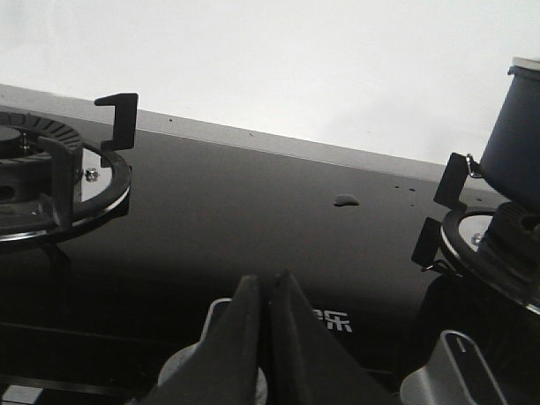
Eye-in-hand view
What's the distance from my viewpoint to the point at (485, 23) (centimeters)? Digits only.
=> 52.1
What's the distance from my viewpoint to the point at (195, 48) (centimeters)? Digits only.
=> 51.0
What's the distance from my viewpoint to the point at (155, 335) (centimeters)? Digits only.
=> 21.1
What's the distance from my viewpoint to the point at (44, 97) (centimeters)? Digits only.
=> 50.5
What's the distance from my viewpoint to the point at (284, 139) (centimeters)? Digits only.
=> 54.7
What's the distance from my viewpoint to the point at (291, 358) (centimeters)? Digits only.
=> 7.8
